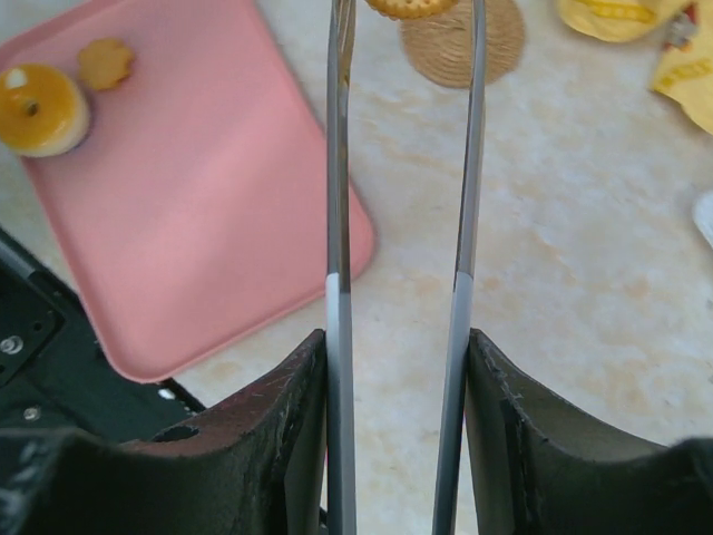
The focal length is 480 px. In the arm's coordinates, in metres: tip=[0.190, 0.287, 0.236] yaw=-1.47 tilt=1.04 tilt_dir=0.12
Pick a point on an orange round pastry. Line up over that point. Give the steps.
Orange round pastry: pixel (37, 106)
Spot straight below the gripper: (409, 347)
Offset right in the picture: about -0.286 m
Offset up in the picture: about 0.179 m
Picture right, in the arm's axes = (cos(yaw), sin(yaw)) = (cos(-1.47), sin(-1.47)) = (0.101, -0.995)
Picture up, in the arm's axes = (-sin(yaw), cos(yaw)) = (0.995, 0.101)
Move = offset right * picture right + offset up * picture up = -0.286 * (0.101, -0.995) + 0.179 * (0.995, 0.101) = (0.149, 0.303) m
New position = tip + move = (0.190, 0.287) + (0.149, 0.303) = (0.339, 0.590) m
Length of the move = sqrt(0.149^2 + 0.303^2) = 0.338 m
Lined up before moving (within 0.02 m)? 0.338 >= 0.02, so no
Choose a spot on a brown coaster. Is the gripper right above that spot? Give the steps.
Brown coaster: pixel (435, 36)
Spot straight below the gripper: (409, 347)
Offset right in the picture: about 0.018 m
Offset up in the picture: about 0.250 m
Picture right, in the arm's axes = (cos(yaw), sin(yaw)) = (cos(-1.47), sin(-1.47)) = (0.101, -0.995)
Picture up, in the arm's axes = (-sin(yaw), cos(yaw)) = (0.995, 0.101)
Move = offset right * picture right + offset up * picture up = 0.018 * (0.101, -0.995) + 0.250 * (0.995, 0.101) = (0.251, 0.007) m
New position = tip + move = (0.190, 0.287) + (0.251, 0.007) = (0.441, 0.294) m
Length of the move = sqrt(0.251^2 + 0.007^2) = 0.251 m
Lined up (within 0.02 m)? 0.251 >= 0.02, so no
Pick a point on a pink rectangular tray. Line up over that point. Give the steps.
Pink rectangular tray: pixel (182, 200)
Spot straight below the gripper: (409, 347)
Offset right in the picture: about -0.182 m
Offset up in the picture: about 0.113 m
Picture right, in the arm's axes = (cos(yaw), sin(yaw)) = (cos(-1.47), sin(-1.47)) = (0.101, -0.995)
Picture up, in the arm's axes = (-sin(yaw), cos(yaw)) = (0.995, 0.101)
Move = offset right * picture right + offset up * picture up = -0.182 * (0.101, -0.995) + 0.113 * (0.995, 0.101) = (0.094, 0.193) m
New position = tip + move = (0.190, 0.287) + (0.094, 0.193) = (0.284, 0.480) m
Length of the move = sqrt(0.094^2 + 0.193^2) = 0.215 m
Lined up before moving (within 0.02 m)? 0.215 >= 0.02, so no
